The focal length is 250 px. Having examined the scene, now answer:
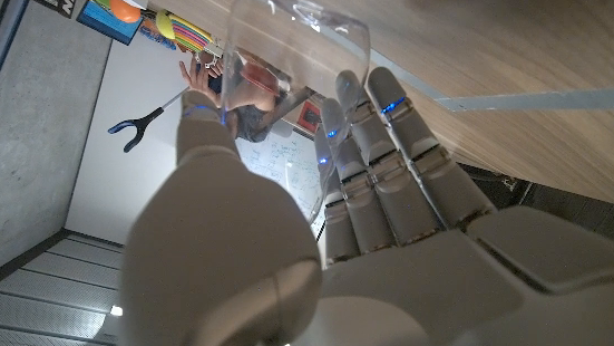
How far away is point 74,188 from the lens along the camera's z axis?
198.6 cm

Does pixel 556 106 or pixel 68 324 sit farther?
pixel 68 324

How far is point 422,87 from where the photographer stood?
0.20 meters

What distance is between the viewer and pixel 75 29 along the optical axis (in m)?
1.54

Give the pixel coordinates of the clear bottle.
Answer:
(291, 73)

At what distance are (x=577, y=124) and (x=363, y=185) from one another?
0.451 feet

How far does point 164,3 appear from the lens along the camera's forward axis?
0.36 meters

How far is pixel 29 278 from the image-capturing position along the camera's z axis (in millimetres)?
1577

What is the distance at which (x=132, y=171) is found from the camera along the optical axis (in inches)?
79.94

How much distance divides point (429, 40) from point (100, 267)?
246.7 cm

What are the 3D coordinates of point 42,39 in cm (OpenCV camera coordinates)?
(-136.7, -63.0, 136.4)

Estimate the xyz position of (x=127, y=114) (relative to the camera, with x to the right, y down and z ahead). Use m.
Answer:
(-1.359, -0.403, 1.948)

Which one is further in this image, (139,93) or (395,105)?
(139,93)

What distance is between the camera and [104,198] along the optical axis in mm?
2040

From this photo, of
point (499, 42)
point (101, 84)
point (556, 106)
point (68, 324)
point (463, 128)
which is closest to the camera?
point (499, 42)

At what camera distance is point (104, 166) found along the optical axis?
1991mm

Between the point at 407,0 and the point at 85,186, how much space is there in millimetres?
2598

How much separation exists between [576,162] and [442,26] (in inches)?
6.93
